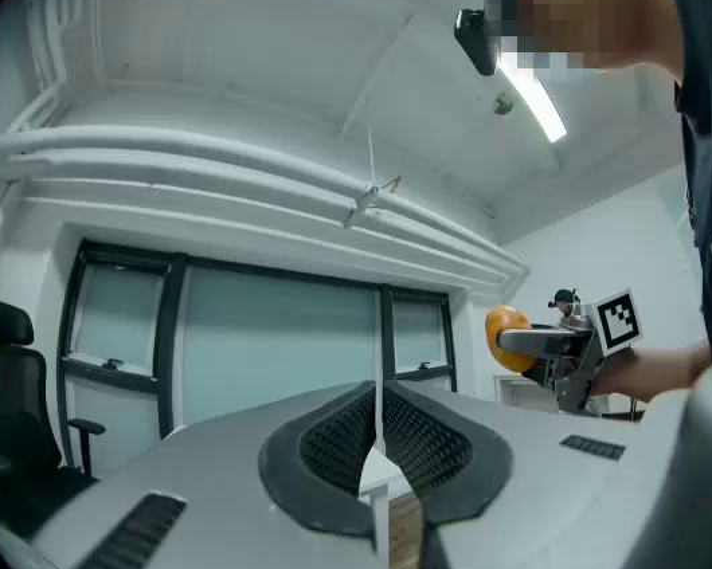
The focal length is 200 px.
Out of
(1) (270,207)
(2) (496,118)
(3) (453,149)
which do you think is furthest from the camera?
(3) (453,149)

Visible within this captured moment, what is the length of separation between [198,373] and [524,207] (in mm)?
4133

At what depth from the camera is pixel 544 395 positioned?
1.757 m

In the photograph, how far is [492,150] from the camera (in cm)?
184.6

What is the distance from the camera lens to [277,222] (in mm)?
1322

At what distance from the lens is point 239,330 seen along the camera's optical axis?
1.378 m

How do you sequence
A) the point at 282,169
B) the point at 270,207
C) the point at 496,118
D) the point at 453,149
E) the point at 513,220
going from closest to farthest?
1. the point at 282,169
2. the point at 270,207
3. the point at 496,118
4. the point at 453,149
5. the point at 513,220

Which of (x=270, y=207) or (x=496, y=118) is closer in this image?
(x=270, y=207)

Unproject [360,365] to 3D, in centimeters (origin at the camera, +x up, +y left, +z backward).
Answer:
(-71.7, -3.3, -171.4)

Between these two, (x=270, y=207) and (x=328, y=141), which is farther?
(x=328, y=141)

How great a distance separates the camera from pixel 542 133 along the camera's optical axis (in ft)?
4.681

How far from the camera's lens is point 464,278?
2.174 meters

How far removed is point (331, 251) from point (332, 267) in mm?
125

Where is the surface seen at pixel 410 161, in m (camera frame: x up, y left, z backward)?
(1.480, -0.626, -2.141)

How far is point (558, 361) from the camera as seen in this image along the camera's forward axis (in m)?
0.177

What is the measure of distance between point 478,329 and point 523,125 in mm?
2416

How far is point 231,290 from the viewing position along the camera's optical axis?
4.669 feet

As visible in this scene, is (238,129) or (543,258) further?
(543,258)

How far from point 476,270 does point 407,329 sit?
115.0 cm

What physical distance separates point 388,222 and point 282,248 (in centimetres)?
75.1

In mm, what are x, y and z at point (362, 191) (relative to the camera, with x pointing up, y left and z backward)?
(517, -27, -1060)

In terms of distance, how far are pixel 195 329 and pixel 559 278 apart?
3717 millimetres

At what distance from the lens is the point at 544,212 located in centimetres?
200.5
